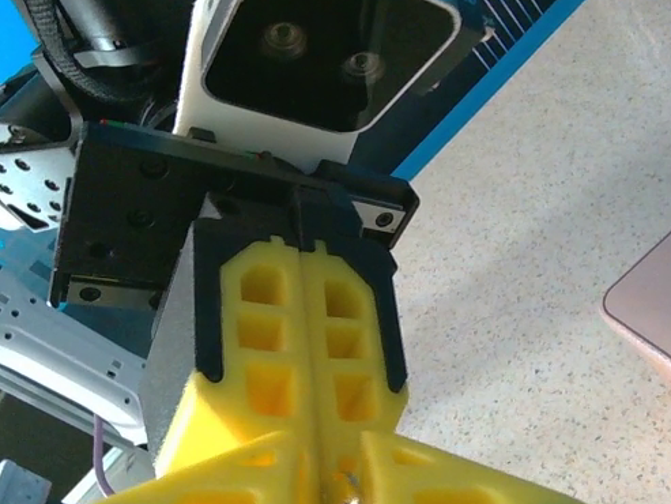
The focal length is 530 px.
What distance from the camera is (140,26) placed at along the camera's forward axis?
0.17 metres

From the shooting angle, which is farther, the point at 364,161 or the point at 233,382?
the point at 364,161

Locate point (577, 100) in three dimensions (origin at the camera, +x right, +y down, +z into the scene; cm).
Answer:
(27.0, -17.0, 60.0)

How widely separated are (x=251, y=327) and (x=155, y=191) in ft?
0.15

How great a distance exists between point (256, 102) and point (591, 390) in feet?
1.14

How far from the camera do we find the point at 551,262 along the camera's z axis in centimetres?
47.9

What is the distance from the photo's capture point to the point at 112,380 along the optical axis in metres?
0.45

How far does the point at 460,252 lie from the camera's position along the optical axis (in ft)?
1.90

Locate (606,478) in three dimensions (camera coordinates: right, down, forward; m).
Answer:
(0.171, 0.143, 0.335)

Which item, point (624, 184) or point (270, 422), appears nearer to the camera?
point (270, 422)

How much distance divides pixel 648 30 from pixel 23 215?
0.64 metres

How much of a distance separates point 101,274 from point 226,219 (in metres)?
0.05

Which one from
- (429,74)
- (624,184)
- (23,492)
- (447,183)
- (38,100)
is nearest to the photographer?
(429,74)

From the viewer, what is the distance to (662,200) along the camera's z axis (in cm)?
43.8

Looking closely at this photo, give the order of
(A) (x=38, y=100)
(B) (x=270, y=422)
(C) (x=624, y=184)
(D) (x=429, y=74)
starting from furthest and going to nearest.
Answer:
(C) (x=624, y=184) → (A) (x=38, y=100) → (D) (x=429, y=74) → (B) (x=270, y=422)

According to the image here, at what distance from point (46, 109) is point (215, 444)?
0.603 feet

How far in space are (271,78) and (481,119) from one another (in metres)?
0.65

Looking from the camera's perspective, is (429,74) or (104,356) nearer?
(429,74)

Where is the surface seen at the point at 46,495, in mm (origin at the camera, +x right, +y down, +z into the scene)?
(-424, 357, 761)

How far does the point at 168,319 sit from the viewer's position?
0.12 m

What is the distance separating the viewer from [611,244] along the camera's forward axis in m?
0.45

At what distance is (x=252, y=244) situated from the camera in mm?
119

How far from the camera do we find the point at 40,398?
718 millimetres
